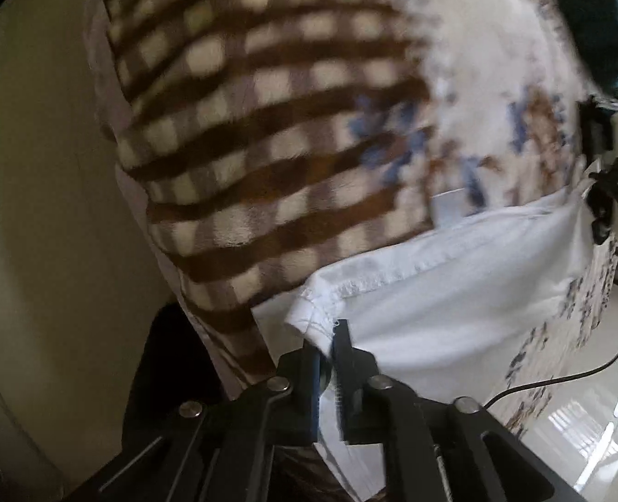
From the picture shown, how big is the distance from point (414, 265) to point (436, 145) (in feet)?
0.27

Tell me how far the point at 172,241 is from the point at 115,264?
0.53m

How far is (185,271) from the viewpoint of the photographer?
5.63 inches

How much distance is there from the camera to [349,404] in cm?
7.3

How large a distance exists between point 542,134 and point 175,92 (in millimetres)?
374

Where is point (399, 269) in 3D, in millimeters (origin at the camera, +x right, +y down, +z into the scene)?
(53, 11, 160)

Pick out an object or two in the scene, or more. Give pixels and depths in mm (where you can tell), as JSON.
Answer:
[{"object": "small pale tag", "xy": [451, 204], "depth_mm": 179}, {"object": "black cable", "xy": [572, 376]}, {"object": "white garment", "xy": [458, 282], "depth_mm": 186}, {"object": "shiny floor", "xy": [596, 424]}]

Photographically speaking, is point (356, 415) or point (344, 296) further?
point (344, 296)

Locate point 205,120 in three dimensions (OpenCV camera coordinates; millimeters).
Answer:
(-50, -61, 117)

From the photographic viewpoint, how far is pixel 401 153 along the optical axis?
0.505 feet

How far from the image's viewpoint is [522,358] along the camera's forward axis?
31.0cm

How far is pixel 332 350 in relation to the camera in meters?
0.10

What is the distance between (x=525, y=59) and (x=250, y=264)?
0.38 metres

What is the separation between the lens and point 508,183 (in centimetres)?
20.8

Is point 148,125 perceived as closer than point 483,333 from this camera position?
Yes

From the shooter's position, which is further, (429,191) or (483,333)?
(483,333)

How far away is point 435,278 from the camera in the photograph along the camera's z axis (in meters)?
0.17

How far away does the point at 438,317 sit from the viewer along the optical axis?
0.18 m
